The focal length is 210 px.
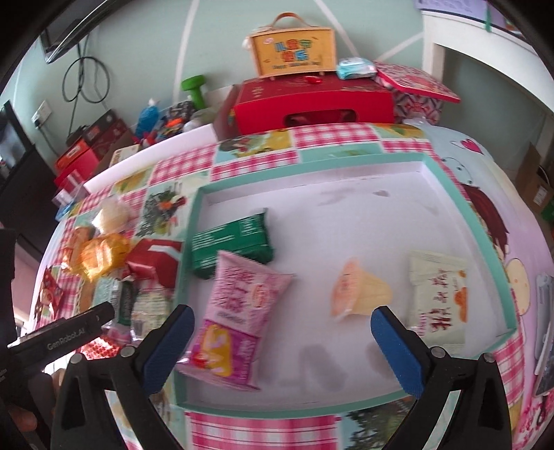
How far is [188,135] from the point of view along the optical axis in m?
0.33

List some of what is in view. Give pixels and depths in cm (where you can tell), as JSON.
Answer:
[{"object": "tray", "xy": [477, 225]}, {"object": "pink packet", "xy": [239, 318], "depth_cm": 13.8}]

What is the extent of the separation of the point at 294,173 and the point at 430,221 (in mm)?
162

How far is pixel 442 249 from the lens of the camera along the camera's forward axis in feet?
0.55

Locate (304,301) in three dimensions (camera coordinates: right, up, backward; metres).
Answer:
(0.019, -0.047, -0.172)

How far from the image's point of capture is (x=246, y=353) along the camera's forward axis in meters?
0.13

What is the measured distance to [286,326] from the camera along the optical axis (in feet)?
0.53

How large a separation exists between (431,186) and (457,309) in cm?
16.2

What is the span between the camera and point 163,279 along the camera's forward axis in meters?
0.19

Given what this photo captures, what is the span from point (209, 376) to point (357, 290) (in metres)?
0.12

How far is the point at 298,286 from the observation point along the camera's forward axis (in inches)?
7.07

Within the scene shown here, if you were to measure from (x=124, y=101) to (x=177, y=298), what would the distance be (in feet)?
2.44

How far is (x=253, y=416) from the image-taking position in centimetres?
10.9

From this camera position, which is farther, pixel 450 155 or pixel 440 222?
pixel 450 155

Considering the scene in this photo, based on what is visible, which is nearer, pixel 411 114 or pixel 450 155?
pixel 450 155

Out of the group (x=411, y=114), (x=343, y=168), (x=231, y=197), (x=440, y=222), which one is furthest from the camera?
(x=411, y=114)

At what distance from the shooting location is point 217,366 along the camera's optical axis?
123 millimetres

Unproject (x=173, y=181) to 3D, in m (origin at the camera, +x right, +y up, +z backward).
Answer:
(-0.167, 0.097, -0.291)
